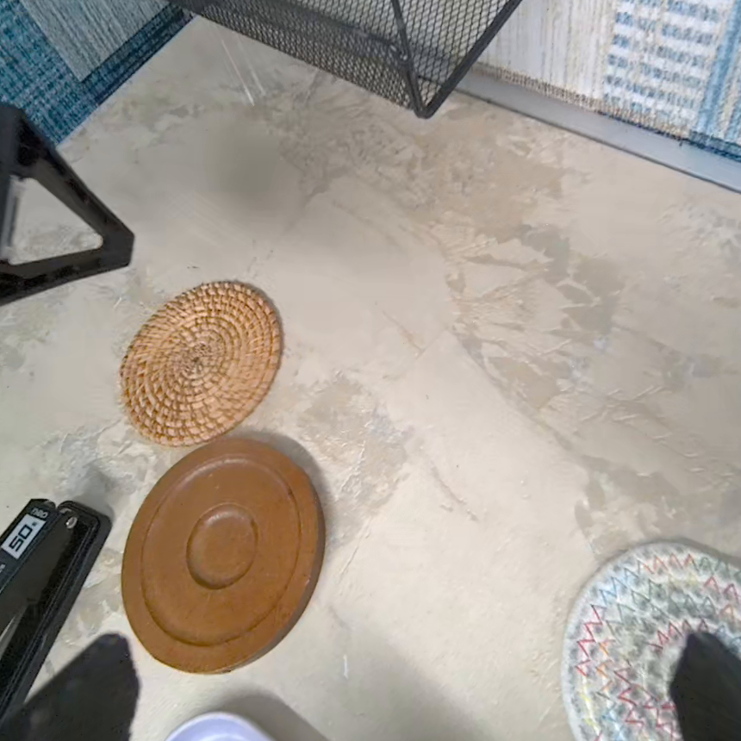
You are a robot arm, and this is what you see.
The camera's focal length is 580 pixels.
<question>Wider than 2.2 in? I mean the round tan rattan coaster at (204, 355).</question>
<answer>yes</answer>
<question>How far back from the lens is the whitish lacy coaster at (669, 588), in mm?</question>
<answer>256</answer>
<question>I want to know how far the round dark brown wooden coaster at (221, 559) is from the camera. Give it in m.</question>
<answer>0.307</answer>
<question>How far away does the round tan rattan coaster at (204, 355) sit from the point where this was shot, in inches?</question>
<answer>14.5</answer>
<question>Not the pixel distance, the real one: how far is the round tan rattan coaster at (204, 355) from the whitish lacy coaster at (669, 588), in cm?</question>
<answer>28.3</answer>
